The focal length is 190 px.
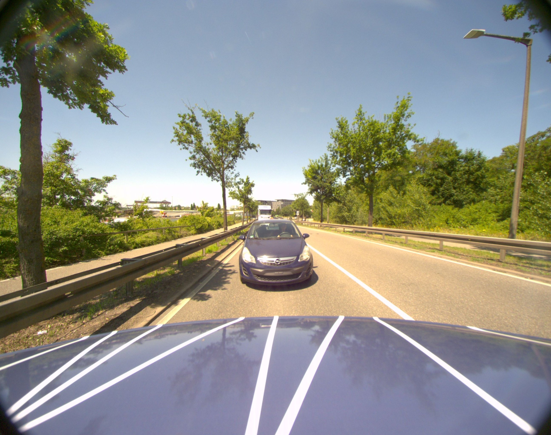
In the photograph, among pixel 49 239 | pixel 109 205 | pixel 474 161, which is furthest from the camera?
pixel 474 161

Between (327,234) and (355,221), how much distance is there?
15155mm

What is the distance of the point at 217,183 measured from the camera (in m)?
14.4

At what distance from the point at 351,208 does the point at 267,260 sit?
96.3 ft

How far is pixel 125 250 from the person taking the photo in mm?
8241

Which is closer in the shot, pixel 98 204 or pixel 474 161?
pixel 98 204

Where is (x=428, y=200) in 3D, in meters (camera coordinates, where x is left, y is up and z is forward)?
(-16.59, 2.13, 21.21)

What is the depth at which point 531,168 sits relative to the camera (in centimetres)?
1538

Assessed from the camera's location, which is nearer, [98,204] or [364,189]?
[98,204]

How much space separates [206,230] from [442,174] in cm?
2908

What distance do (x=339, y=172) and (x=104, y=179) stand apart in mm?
15568

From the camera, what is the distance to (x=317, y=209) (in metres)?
47.0

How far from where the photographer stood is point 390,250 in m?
8.79

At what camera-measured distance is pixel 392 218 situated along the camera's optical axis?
24.5m

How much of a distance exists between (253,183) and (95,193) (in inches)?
690

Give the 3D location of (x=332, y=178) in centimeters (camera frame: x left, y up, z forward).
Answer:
(-726, 536, 2505)

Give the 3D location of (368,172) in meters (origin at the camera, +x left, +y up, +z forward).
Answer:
(-6.60, 3.41, 13.97)

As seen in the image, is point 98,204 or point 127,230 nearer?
point 98,204

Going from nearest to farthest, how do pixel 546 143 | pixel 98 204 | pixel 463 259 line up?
1. pixel 463 259
2. pixel 98 204
3. pixel 546 143

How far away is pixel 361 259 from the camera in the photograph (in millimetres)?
7341

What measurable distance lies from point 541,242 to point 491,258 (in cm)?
618

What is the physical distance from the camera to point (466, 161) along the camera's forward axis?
24.1 metres

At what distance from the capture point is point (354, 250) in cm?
900
